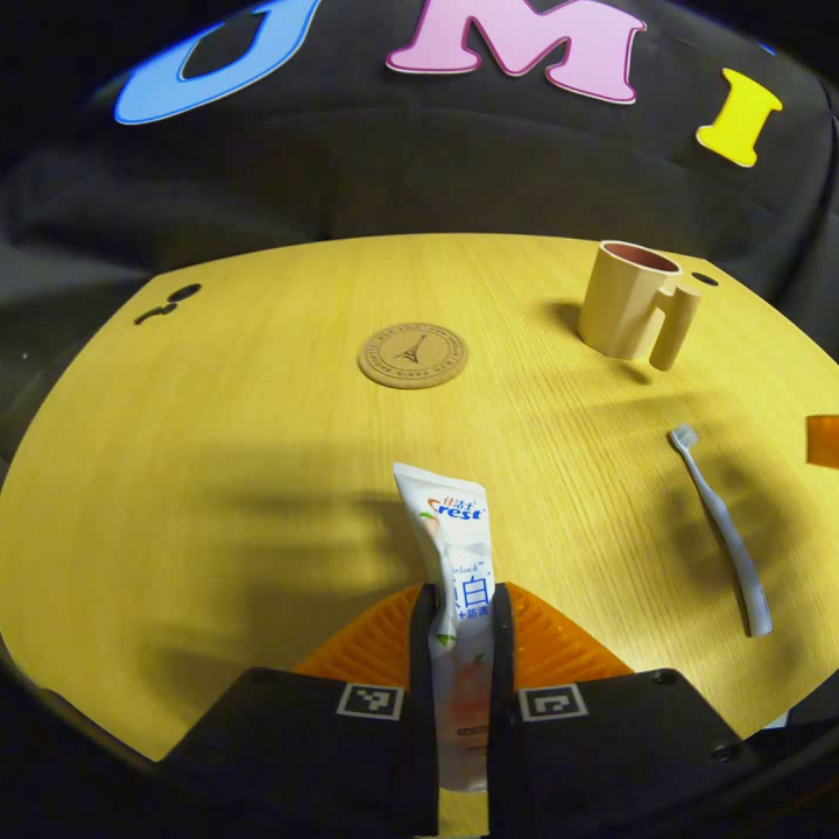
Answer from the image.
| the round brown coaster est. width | 8.7 centimetres |
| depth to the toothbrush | 24.9 centimetres |
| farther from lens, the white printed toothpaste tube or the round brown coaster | The round brown coaster |
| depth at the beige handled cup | 27.3 centimetres |
